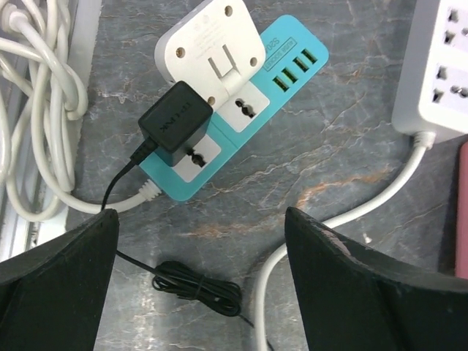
Prompt: Taking the teal power strip at (297,54) as reference, does the black adapter at (175,121) lie to the right or left of it in the picture?
Response: left

Prompt: Should the black adapter at (175,121) go down or up in the frame in order to reach the teal power strip at (297,54)?
Response: up

Prompt: Would going 0.9 inches forward leave the gripper's fingertips short of the black adapter at (175,121)?
Response: yep

